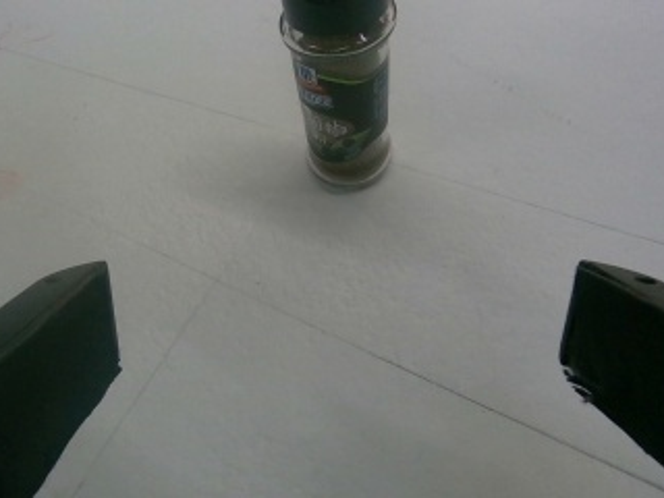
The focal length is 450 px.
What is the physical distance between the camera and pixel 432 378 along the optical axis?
173mm

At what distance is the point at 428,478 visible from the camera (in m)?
0.16

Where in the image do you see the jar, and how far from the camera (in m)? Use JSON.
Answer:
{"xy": [339, 98], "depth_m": 0.172}

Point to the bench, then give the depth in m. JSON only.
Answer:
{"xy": [499, 102], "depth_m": 0.241}

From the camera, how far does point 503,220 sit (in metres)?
0.20

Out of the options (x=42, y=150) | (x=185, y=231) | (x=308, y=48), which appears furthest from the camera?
(x=42, y=150)

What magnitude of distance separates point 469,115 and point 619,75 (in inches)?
3.15

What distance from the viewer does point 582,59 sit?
252 millimetres

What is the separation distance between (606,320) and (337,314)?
0.12 m

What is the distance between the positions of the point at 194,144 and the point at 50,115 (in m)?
0.11

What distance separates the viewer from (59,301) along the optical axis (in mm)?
68

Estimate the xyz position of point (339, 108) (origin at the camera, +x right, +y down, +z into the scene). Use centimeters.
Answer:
(0.2, -5.5, 17.7)

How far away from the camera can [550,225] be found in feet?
0.66

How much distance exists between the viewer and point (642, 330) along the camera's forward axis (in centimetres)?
7.8

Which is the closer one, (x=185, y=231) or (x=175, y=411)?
(x=175, y=411)

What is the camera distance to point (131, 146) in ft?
0.83

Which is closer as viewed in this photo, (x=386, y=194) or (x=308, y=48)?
(x=308, y=48)

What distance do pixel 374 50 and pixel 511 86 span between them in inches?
4.71

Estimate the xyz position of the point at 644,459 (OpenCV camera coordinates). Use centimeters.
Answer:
(10.2, 6.9, 15.6)
